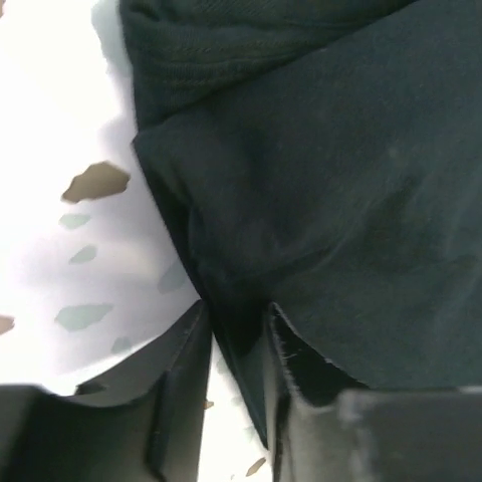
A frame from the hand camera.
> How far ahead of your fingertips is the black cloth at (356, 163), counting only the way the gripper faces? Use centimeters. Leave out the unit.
2.5
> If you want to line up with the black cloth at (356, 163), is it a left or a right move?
right
